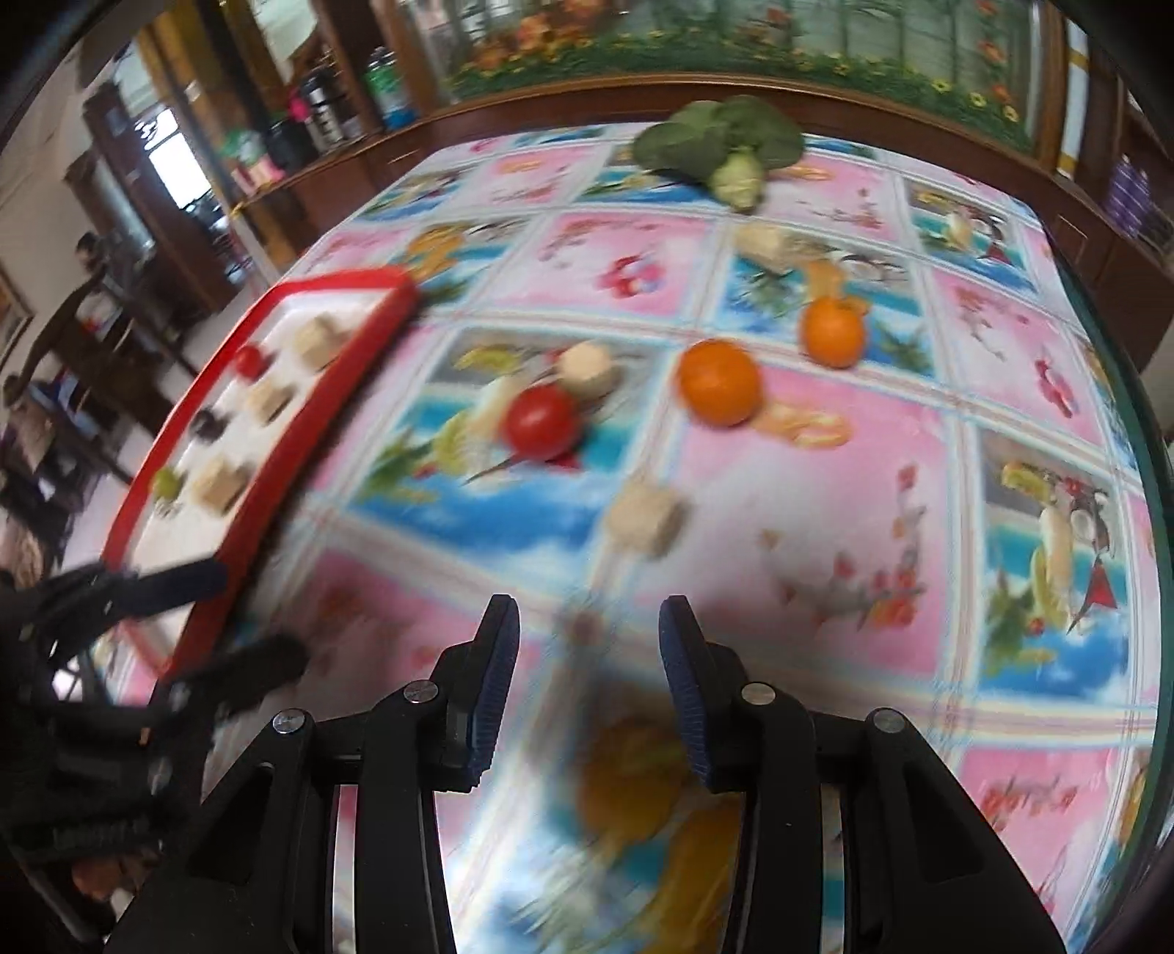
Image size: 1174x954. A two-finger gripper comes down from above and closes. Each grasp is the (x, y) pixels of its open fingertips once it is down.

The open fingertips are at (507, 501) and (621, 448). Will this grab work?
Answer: No

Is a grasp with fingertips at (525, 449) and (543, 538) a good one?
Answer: No

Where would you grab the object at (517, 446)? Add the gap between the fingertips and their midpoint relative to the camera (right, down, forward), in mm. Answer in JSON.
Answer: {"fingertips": [[492, 462], [597, 411]], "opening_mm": 49, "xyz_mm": [-16, -22, 187]}

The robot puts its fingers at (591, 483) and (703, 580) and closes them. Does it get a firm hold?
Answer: Yes

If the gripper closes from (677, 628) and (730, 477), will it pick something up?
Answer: No

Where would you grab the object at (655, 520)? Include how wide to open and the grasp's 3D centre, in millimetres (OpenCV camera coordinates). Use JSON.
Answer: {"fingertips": [[591, 506], [697, 551]], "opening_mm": 43, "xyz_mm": [21, 14, 159]}

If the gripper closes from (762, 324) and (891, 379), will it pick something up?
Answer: Yes

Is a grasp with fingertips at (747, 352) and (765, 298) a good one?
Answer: No

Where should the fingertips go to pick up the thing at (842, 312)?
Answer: [[768, 318], [887, 382]]

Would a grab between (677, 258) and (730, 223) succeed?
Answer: No

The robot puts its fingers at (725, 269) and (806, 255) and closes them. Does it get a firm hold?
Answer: Yes

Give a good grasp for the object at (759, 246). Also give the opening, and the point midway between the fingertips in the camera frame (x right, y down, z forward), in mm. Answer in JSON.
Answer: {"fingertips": [[721, 240], [808, 276]], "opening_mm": 62, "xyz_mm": [107, -139, 228]}

